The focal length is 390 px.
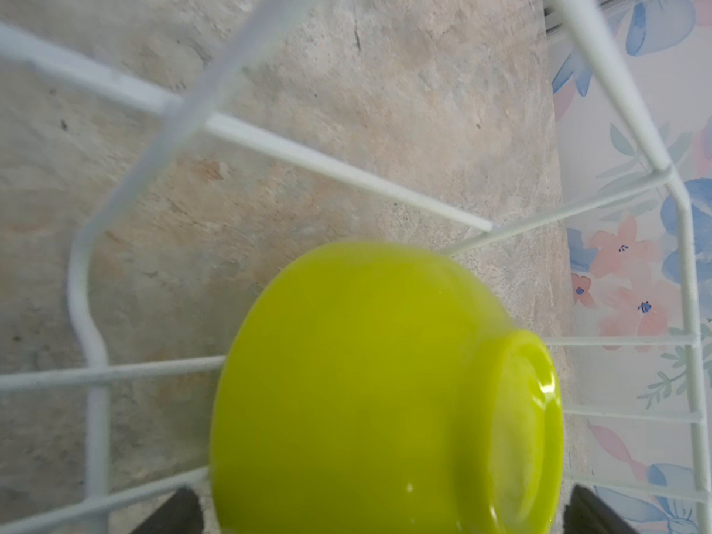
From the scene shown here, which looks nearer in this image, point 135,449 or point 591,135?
point 135,449

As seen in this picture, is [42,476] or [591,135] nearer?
[42,476]

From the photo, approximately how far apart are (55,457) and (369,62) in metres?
0.188

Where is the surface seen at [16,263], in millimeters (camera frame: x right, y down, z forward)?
(-80, -1, 99)

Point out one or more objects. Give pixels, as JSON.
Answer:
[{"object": "lime-green bowl", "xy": [378, 428]}]

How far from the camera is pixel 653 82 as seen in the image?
41.5 cm

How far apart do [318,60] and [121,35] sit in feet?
0.256

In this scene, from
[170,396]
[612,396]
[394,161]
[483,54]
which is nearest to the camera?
[170,396]

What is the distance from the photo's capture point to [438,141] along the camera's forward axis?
24.1 cm

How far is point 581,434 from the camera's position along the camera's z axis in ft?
1.284

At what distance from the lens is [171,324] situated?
121 millimetres

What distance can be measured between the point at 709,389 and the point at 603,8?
40.9cm

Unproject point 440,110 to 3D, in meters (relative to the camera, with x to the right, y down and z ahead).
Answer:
(0.053, -0.090, 0.244)

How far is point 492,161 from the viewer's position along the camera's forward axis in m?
0.293

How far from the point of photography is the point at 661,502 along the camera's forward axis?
0.421 m

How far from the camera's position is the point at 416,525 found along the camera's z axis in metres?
0.080

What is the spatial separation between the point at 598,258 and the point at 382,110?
1.268 ft

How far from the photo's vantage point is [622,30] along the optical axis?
0.433 m
